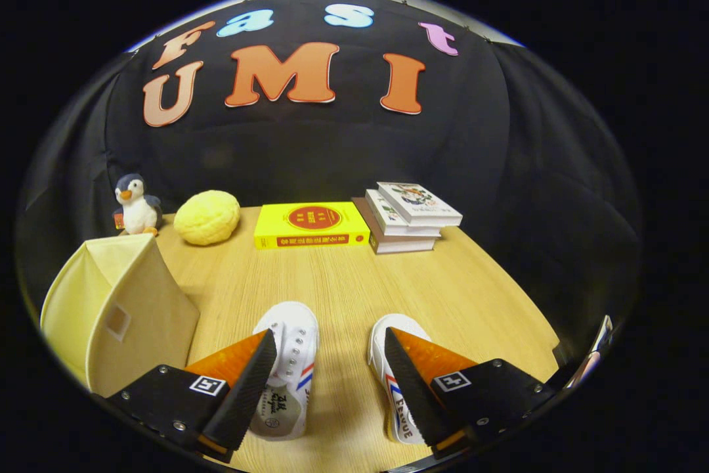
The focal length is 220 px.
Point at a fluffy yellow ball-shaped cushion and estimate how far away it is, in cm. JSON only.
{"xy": [205, 222], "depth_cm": 42.5}
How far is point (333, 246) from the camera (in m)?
0.491
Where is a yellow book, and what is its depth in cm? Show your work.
Position in the image: (316, 224)
Endpoints: (256, 227), (364, 222)
Span in pixels = sqrt((364 - 256)^2 + (227 - 222)^2) = 108 px
Physical span ≈ 25.9 cm
Distance = focal length * physical span / span in pixels = 220 * 25.9 / 108 = 52.8 cm
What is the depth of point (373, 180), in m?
0.723
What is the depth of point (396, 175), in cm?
71.2
